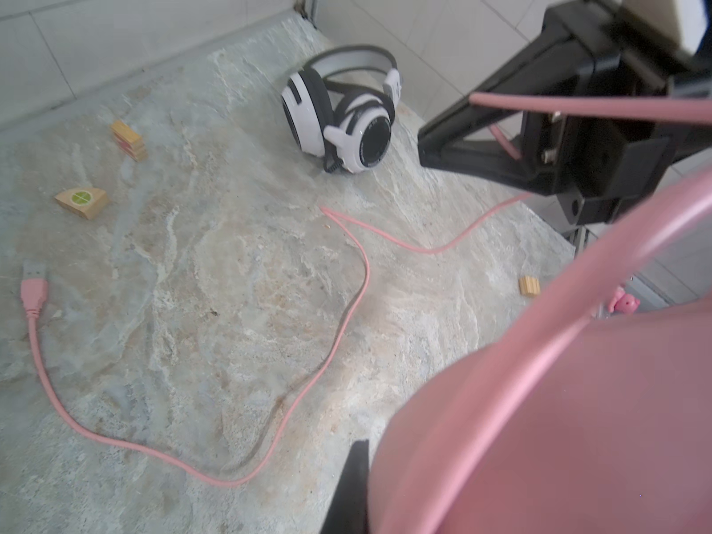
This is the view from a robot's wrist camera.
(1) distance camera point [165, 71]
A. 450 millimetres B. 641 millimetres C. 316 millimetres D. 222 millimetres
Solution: A
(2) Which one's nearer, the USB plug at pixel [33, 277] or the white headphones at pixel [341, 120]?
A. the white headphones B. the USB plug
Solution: B
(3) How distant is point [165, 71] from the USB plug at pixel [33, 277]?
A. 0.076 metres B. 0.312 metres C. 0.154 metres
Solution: B
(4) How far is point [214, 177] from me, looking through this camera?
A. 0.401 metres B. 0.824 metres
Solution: A
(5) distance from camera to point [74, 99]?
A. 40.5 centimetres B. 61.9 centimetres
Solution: A
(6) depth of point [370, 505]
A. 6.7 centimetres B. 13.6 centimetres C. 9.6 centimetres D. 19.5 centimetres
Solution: A
